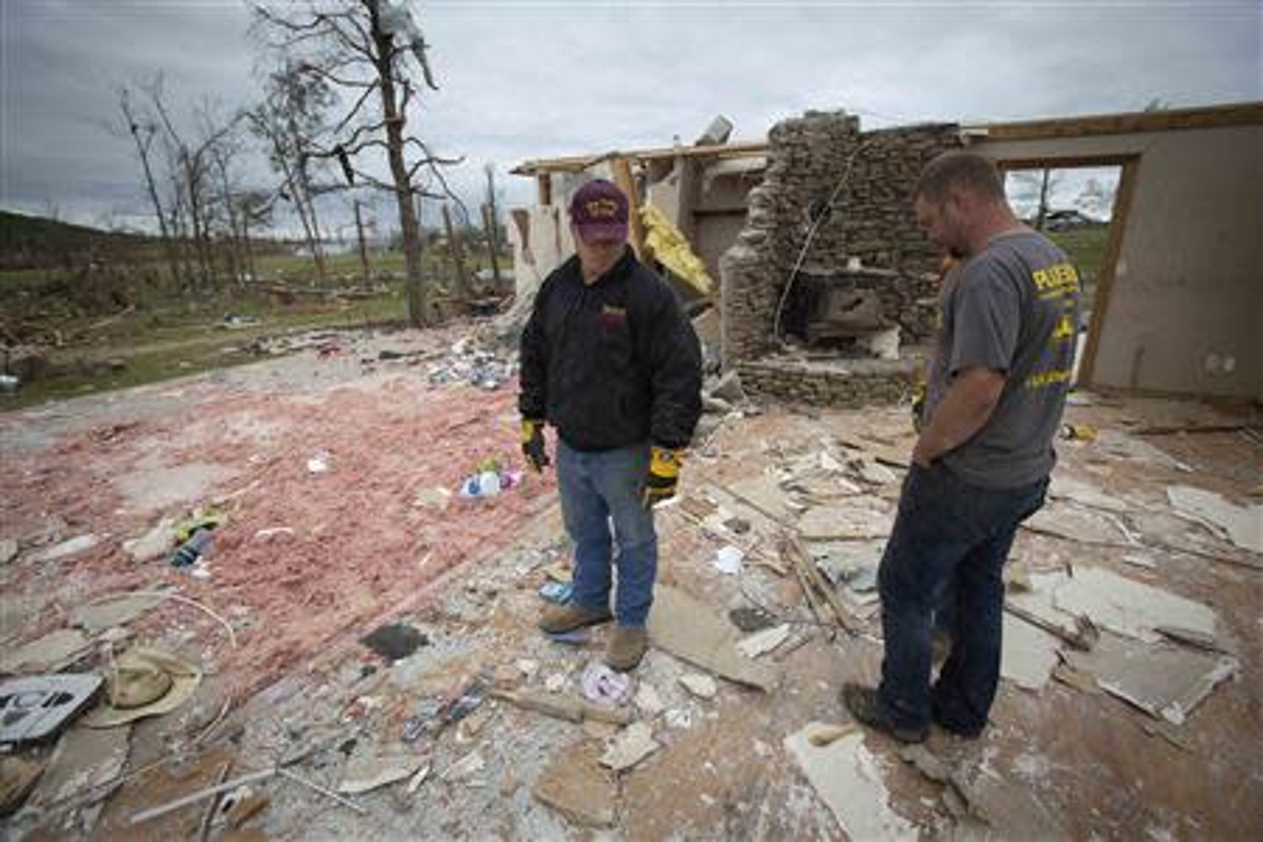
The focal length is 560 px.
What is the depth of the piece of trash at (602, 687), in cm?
253.7
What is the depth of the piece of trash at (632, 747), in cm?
224.8
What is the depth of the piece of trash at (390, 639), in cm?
289.8
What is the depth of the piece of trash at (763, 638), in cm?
284.6
